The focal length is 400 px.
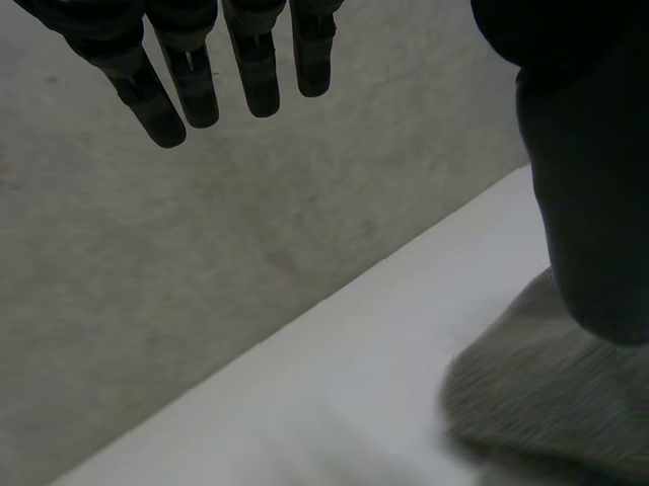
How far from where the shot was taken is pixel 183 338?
2.030ft

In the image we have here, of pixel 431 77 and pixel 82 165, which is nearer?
pixel 82 165

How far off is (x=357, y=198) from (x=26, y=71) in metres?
0.54

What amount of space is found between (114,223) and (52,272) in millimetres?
104

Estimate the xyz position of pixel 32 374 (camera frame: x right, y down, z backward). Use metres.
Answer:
(-0.398, 0.174, -0.536)

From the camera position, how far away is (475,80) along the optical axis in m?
0.88

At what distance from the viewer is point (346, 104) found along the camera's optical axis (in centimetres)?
74.3

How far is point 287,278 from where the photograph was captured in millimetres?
693

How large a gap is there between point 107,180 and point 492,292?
54.2 centimetres

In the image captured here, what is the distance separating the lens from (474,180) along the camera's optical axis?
0.88 meters

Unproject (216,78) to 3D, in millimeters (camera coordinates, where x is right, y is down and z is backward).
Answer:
(-177, -273, -642)

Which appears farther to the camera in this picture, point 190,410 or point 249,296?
point 249,296

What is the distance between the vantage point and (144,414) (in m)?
0.59

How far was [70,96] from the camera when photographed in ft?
1.83

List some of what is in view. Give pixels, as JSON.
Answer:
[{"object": "towel", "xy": [548, 406]}]

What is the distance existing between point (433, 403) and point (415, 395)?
0.03 metres

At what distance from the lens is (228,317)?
64.9cm

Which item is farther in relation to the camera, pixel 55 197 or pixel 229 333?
pixel 229 333
